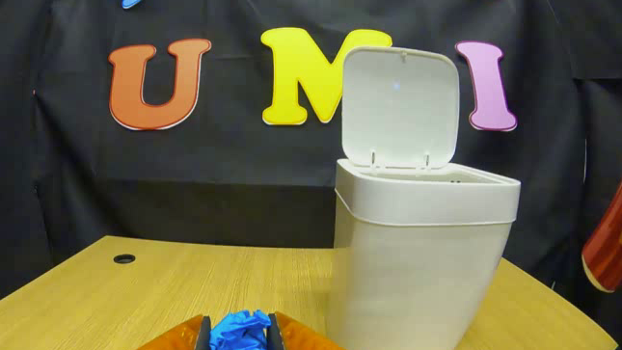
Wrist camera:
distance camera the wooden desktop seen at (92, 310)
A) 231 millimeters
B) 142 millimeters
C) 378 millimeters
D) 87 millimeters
C
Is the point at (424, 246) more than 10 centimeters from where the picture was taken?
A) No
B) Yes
B
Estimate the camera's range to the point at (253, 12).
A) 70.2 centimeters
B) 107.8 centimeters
A
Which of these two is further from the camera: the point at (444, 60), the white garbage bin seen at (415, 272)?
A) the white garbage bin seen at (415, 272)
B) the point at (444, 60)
B
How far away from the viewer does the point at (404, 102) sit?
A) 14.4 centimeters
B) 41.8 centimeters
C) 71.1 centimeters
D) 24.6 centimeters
B
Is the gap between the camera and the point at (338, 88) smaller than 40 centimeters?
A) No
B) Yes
A
